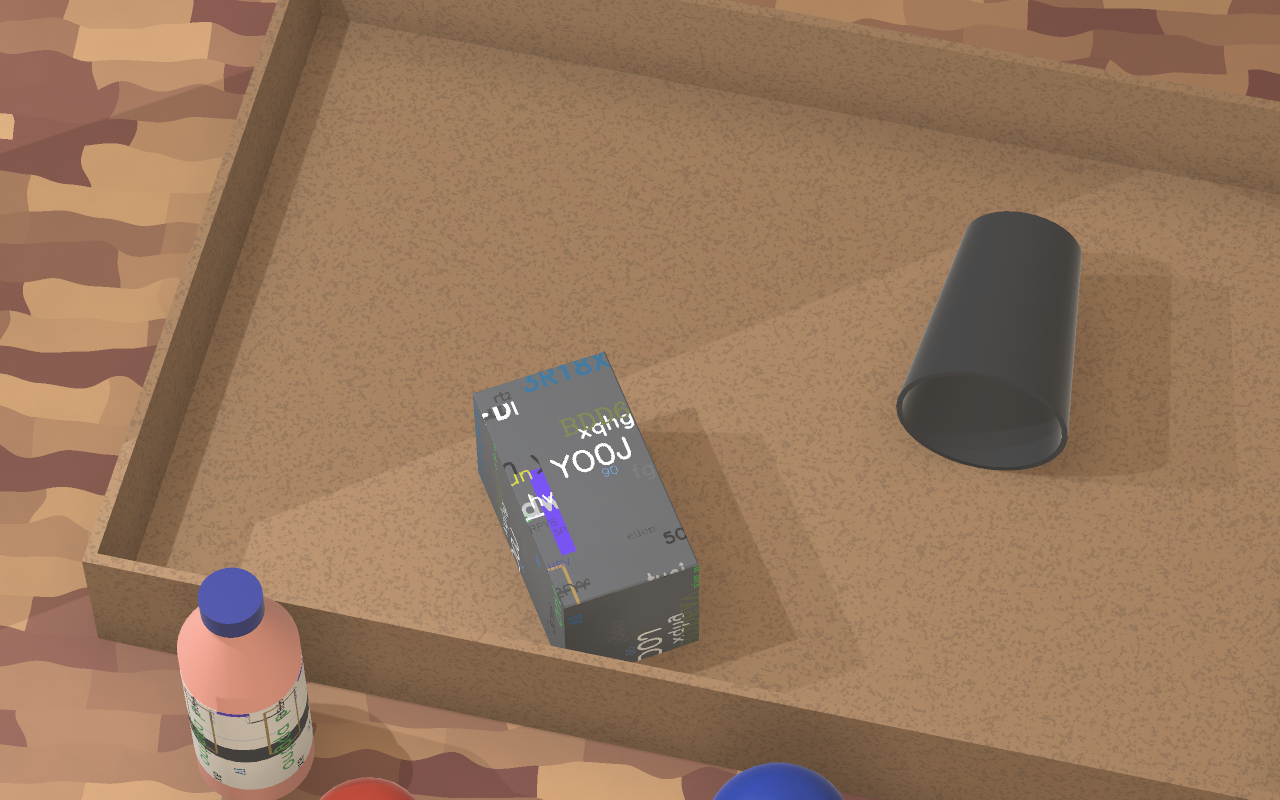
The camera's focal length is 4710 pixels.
<question>What depth would a depth sensor at the camera report for the bottle at 245,690?</question>
<answer>I'd estimate 2.19m.</answer>
<question>Calculate the distance from the cup at 999,347 to the box at 587,513.</question>
<answer>About 0.22m apart.</answer>
<question>For this image, determine the depth of the box at 587,513.</question>
<answer>Close to 2.27m.</answer>
<question>What's the spatial distance between point 982,660 and the bottle at 245,690?</question>
<answer>Best guess: 0.37m.</answer>
<question>Looking at this photo, what's the depth of point 879,125?</question>
<answer>Close to 2.49m.</answer>
<question>Checking: how far is point 178,593 from point 503,343?</question>
<answer>My estimate is 0.24m.</answer>
<question>distance from point 883,565 to point 1276,130?</question>
<answer>The distance is about 0.31m.</answer>
<question>Point 879,125 to point 539,345, how far?</question>
<answer>0.23m or so.</answer>
